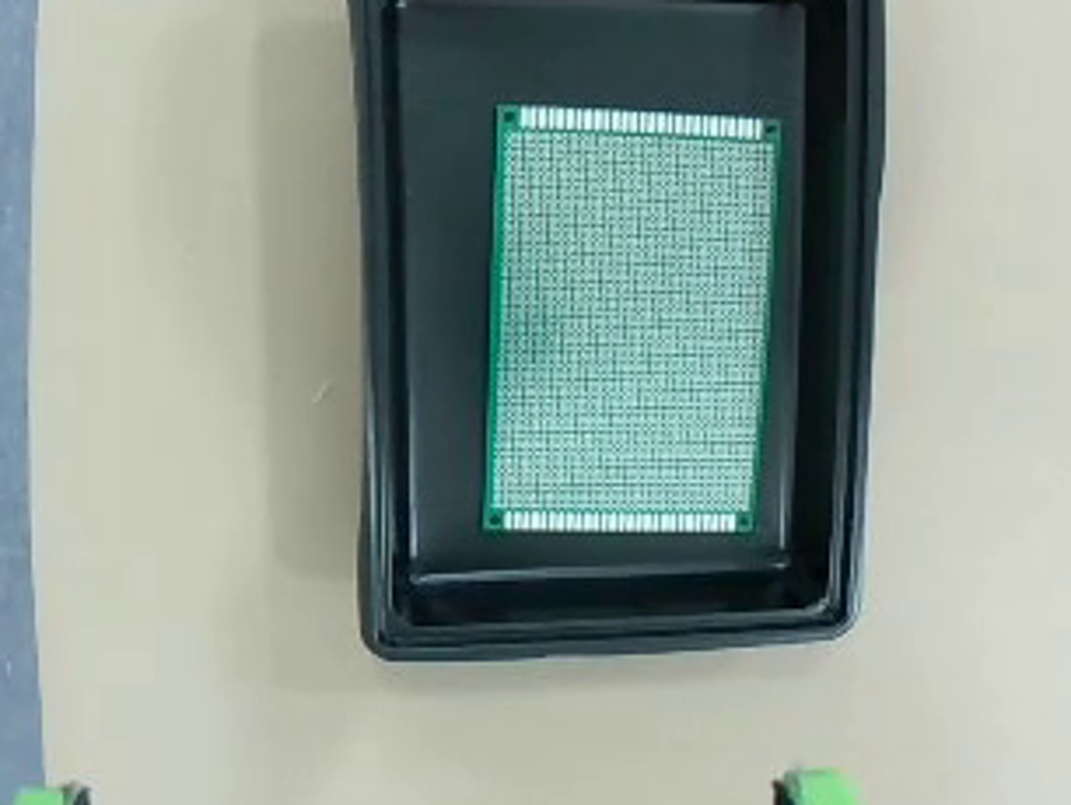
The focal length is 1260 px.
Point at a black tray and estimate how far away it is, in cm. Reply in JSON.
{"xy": [470, 19], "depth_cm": 32.8}
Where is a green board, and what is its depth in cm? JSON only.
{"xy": [631, 271], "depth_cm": 34.5}
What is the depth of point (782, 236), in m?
0.344
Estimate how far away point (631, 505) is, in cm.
36.0
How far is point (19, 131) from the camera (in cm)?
117.2
